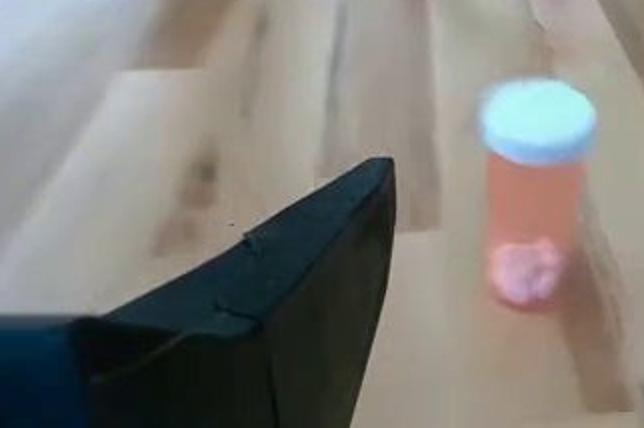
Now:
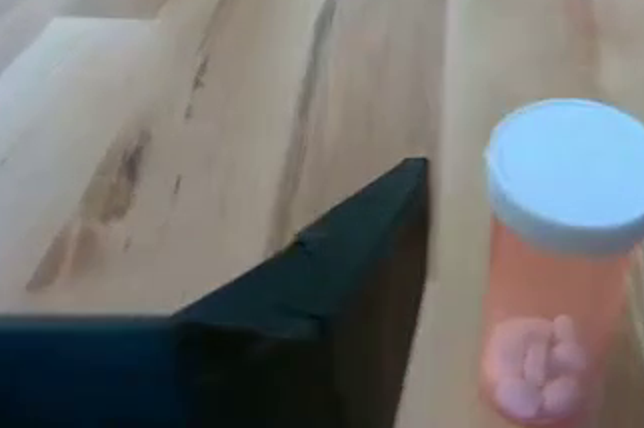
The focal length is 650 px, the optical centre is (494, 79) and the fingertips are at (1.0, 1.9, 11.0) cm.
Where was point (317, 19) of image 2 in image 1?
[328, 59]
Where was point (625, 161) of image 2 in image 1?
[571, 106]
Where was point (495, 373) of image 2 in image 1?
[497, 276]
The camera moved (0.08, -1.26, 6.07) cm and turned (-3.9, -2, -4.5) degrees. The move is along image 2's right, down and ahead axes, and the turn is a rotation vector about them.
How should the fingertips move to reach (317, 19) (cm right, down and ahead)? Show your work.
Match in image 1: (328, 59)
Lens distortion: small
With the camera's turn undone = (328, 59) rotated by (3.9, 2, 4.5) degrees = (355, 3)
Shift in x = 355 - 317 = 38 px
Pixels from centre = 355 - 494 = -139 px
Depth = (focal length * move right - pixels from centre * move ahead) / shift = (650 * 0.08 - (-139) * 6.07) / 38 = (52 - (-843.73)) / 38 = 895.73 / 38 = 23.6 cm
Right of the camera = (x - centre x) * depth / focal length = (317 - 494) * 23.6 / 650 = -6.4 cm
Down from the camera = (y - centre y) * depth / focal length = (19 - 79) * 23.6 / 650 = -2.2 cm
Offset = (right, down, depth) - fingertips = (-6.4, -2.2, 23.6) - (1.0, 1.9, 11.0) = (-7.4, -4.1, 12.6) cm
Between the fingers? no
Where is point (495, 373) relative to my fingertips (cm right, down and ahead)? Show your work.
Match in image 1: (497, 276)
Lens distortion: small
With the camera's turn undone = (497, 276) rotated by (3.9, 2, 4.5) degrees = (506, 229)
Shift in y = 229 - 373 = -144 px
Pixels from centre = 229 - 79 = 150 px
Depth = (focal length * move down - pixels from centre * move ahead) / shift = (650 * (-1.26) - 150 * 6.07) / (-144) = (-819 - 910.5) / (-144) = -1729.5 / (-144) = 12.0 cm
Right of the camera = (x - centre x) * depth / focal length = (495 - 494) * 12.0 / 650 = 0.0 cm
Down from the camera = (y - centre y) * depth / focal length = (373 - 79) * 12.0 / 650 = 5.4 cm
Offset = (right, down, depth) - fingertips = (0.0, 5.4, 12.0) - (1.0, 1.9, 11.0) = (-1.0, 3.5, 1.0) cm
Between the fingers? no
